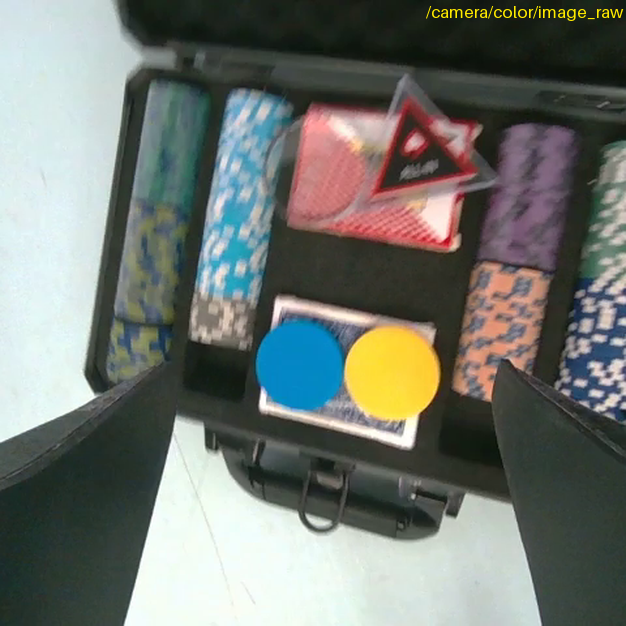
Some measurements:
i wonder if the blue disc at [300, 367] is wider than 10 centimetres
no
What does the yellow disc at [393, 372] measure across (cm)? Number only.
5.1
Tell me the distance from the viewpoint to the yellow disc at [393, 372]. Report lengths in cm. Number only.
29.8
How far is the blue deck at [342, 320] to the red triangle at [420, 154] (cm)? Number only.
9.6
